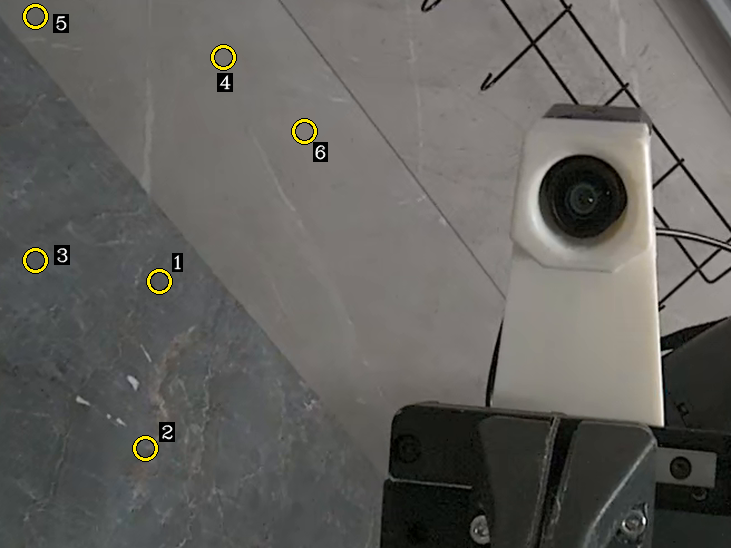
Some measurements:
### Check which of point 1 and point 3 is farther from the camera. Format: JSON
{"answer": "point 1"}

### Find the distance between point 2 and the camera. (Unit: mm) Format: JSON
{"answer_mm": 496}

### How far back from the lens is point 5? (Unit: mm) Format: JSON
{"answer_mm": 776}

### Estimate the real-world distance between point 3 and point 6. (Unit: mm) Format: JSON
{"answer_mm": 266}

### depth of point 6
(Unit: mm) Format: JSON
{"answer_mm": 729}

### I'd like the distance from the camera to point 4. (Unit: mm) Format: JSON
{"answer_mm": 739}

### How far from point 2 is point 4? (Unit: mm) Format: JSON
{"answer_mm": 369}

